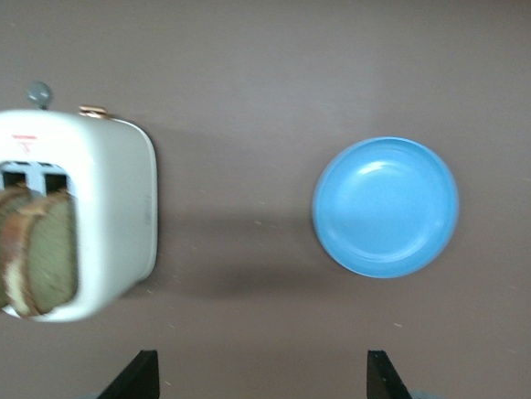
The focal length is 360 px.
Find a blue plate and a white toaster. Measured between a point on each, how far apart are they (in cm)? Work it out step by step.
Blue plate: at (387, 207), depth ≈ 51.1 cm
White toaster: at (110, 210), depth ≈ 37.8 cm
Difference in the image plane ≈ 33.4 cm
Depth difference = 51.1 − 37.8 = 13.3 cm
Distance = √(difference in the image plane² + depth difference²) = √(33.4² + 13.3²) = 36.0 cm
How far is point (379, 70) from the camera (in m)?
0.48
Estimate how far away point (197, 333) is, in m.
0.56
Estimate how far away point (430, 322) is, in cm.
55.3
